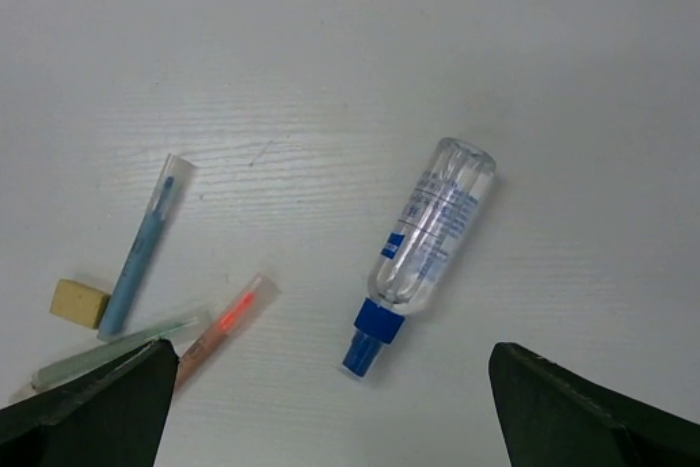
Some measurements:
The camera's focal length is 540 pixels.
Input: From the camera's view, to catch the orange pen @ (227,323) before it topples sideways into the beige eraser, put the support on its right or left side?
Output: Left.
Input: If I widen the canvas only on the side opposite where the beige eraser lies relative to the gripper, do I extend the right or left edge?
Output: Right.
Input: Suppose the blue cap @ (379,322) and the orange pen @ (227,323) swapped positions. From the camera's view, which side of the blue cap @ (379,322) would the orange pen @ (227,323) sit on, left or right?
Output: Right.
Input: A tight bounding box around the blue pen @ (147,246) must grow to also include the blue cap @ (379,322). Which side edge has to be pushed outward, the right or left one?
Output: Right.
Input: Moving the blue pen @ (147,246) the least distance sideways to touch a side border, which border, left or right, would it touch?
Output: Left.
